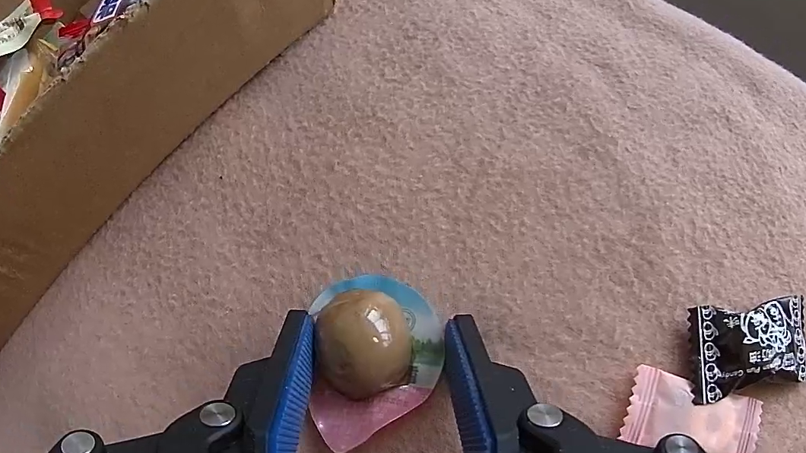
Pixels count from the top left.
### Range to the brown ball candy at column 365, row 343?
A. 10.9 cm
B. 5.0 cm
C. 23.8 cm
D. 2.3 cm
A

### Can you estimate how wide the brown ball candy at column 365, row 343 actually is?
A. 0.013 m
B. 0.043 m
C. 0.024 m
C

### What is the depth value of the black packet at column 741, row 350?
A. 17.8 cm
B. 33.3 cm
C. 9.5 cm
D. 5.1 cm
C

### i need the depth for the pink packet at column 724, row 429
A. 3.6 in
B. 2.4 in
A

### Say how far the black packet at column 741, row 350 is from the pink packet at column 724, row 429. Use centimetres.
2.3 cm

